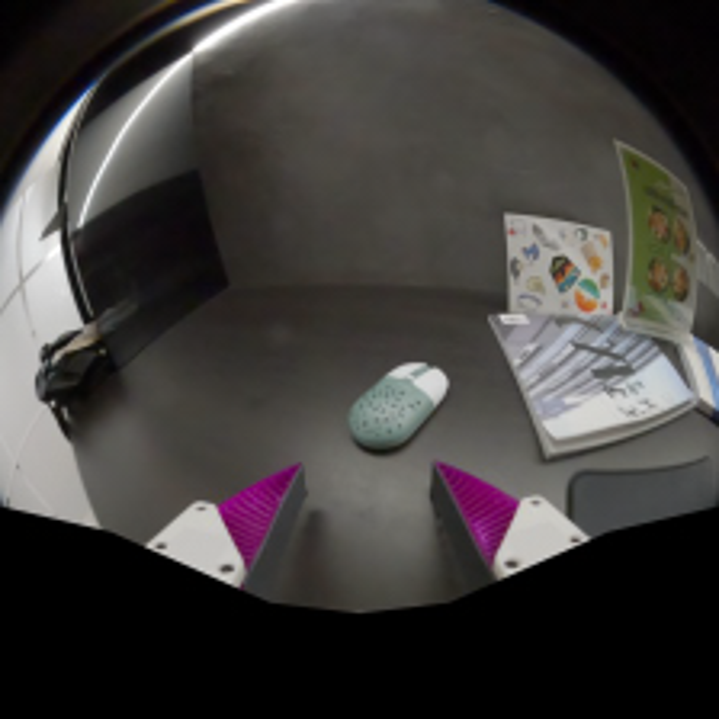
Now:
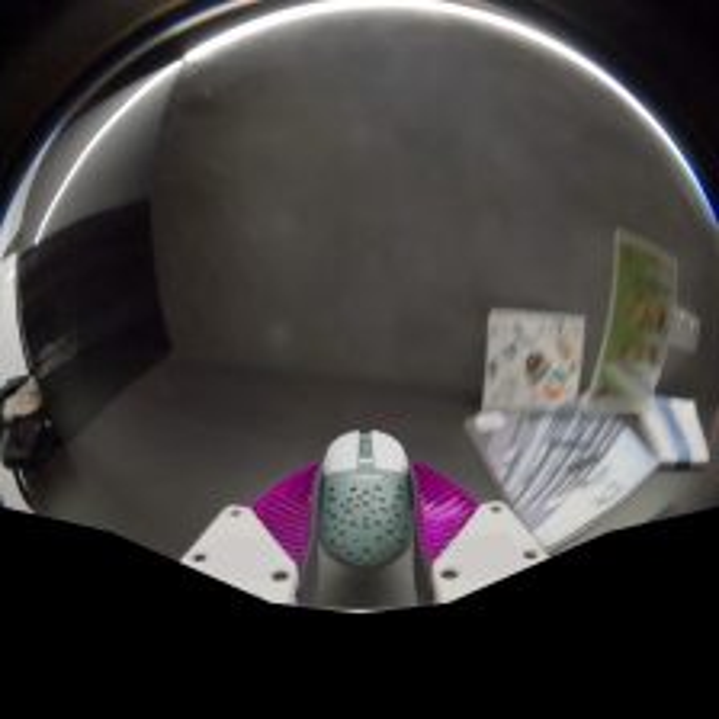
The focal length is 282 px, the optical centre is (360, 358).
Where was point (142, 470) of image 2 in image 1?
[186, 370]
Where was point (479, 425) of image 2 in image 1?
[503, 319]
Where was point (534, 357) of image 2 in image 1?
[559, 260]
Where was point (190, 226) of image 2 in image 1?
[236, 175]
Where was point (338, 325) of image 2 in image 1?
[372, 240]
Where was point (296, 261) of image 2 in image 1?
[330, 188]
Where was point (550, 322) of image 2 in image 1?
[572, 229]
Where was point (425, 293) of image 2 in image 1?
[446, 203]
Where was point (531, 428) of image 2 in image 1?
[557, 330]
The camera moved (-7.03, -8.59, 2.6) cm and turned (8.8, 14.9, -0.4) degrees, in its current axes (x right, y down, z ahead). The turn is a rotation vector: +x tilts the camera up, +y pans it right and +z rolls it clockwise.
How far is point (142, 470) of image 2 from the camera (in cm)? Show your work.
Same point in image 1: (186, 370)
Lens distortion: too large to triangulate
Estimated depth ≈ 27.7 cm
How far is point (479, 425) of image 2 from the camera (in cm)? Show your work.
Same point in image 1: (503, 319)
Lens distortion: too large to triangulate
Estimated depth ≈ 36.3 cm
